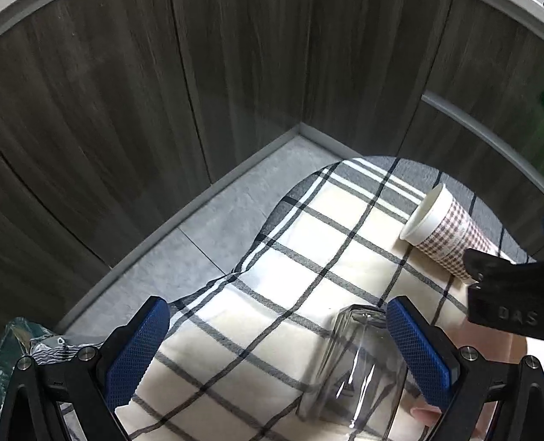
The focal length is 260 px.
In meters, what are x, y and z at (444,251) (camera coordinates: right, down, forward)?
(0.164, 0.029, 0.210)

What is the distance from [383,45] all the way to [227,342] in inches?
29.72

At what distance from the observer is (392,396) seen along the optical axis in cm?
17.6

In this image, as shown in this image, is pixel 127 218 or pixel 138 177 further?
pixel 127 218

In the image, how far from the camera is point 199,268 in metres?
0.762

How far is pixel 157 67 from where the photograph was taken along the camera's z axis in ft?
1.388

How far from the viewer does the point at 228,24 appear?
0.467 meters

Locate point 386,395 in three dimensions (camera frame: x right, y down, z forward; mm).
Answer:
(100, 154, 177)

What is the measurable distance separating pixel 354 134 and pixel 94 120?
784 mm

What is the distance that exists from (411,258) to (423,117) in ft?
1.870

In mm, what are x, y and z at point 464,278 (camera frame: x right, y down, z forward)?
(197, 59, 212)

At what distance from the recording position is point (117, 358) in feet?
0.207

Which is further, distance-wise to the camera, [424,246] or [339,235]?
[339,235]

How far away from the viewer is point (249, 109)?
28.66 inches

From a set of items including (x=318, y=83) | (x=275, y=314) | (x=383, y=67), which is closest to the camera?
(x=275, y=314)

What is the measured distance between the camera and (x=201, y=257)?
779 millimetres

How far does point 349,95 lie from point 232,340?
798mm

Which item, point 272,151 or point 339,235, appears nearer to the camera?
point 339,235

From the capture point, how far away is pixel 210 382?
0.186 m

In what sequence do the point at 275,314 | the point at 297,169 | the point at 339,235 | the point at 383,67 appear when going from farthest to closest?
the point at 297,169, the point at 383,67, the point at 339,235, the point at 275,314

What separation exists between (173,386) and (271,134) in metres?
0.838

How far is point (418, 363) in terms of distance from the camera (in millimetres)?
72

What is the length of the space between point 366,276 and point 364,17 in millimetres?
688
